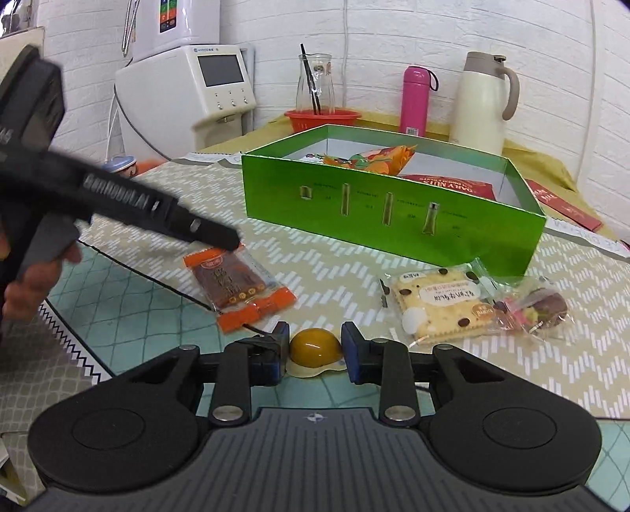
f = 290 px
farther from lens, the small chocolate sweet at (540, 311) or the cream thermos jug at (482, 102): cream thermos jug
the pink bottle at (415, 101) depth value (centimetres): 57.0
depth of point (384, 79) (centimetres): 63.5
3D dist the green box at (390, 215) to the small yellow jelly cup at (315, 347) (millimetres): 138
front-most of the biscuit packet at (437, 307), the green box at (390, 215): biscuit packet
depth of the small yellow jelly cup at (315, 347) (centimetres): 13.1
